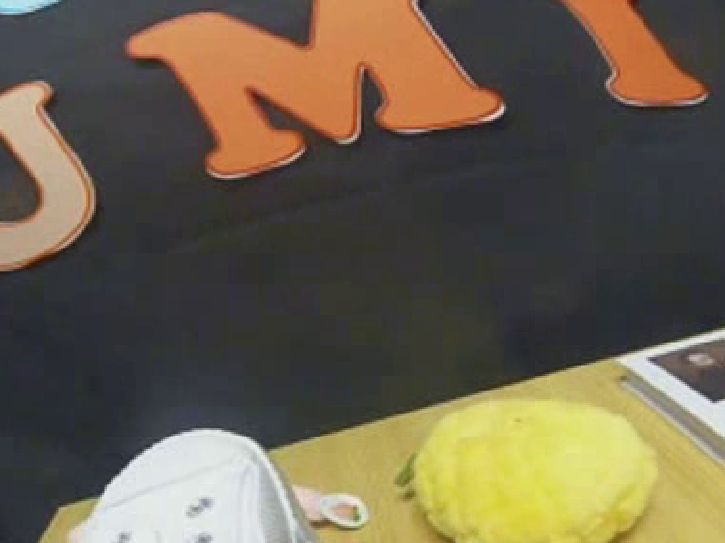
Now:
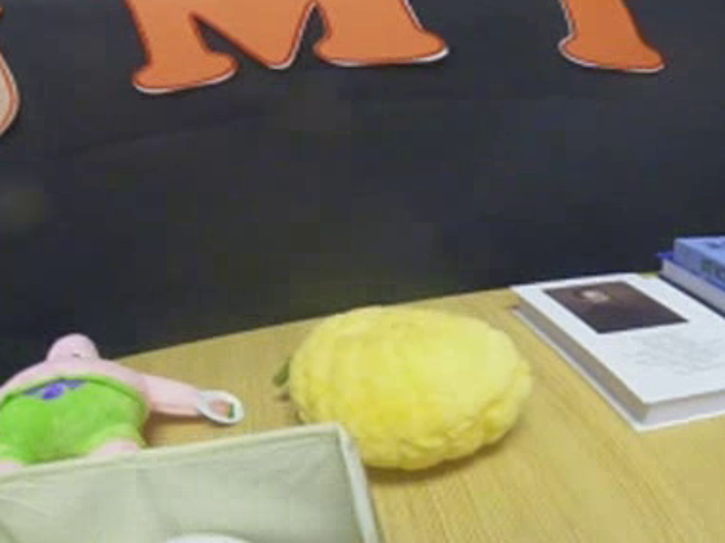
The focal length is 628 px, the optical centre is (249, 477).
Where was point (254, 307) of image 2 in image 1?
[361, 401]
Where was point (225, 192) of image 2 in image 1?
[319, 280]
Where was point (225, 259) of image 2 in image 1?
[328, 348]
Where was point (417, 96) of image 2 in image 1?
[484, 158]
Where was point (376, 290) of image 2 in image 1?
[479, 372]
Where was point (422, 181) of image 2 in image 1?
[512, 249]
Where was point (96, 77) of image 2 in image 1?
[168, 164]
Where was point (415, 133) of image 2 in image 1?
[497, 200]
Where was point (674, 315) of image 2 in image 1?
out of view
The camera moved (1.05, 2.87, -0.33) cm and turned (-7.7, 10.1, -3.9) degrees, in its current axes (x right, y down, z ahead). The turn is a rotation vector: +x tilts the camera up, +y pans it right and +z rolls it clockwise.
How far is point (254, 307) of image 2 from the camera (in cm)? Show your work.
Match in image 1: (361, 401)
Lens distortion: too large to triangulate
Depth by eye ≈ 79.0 cm
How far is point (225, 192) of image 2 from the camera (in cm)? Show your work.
Match in image 1: (319, 280)
Lens distortion: too large to triangulate
Depth by eye ≈ 67.8 cm
